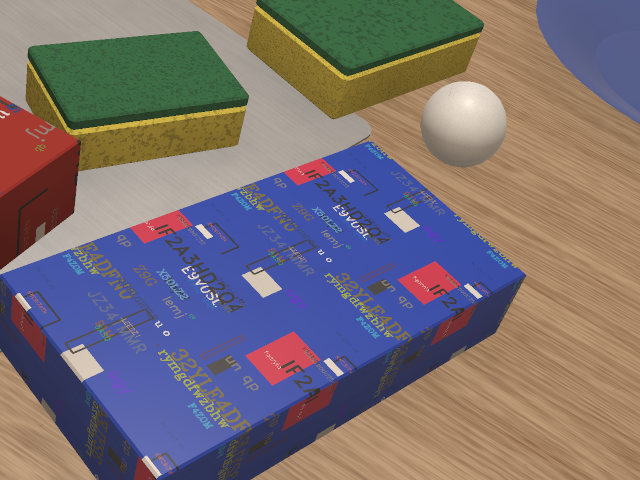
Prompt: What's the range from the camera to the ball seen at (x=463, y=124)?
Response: about 472mm

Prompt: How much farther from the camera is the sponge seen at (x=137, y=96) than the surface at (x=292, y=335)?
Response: about 89mm

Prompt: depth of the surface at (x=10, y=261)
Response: about 380mm

